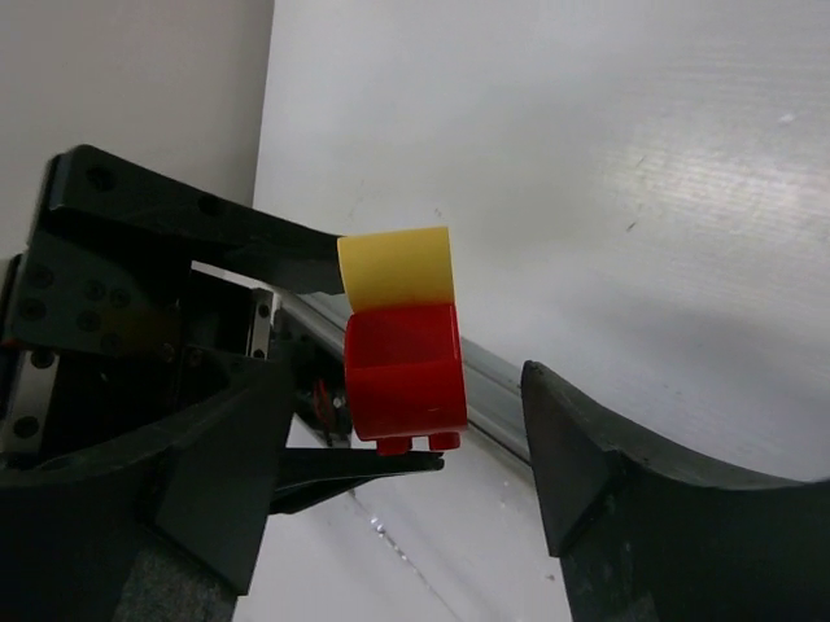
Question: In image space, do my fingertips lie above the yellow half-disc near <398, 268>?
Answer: no

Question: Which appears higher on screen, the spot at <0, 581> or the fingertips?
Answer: the fingertips

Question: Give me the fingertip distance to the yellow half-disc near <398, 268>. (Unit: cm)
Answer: approx. 3.0 centimeters

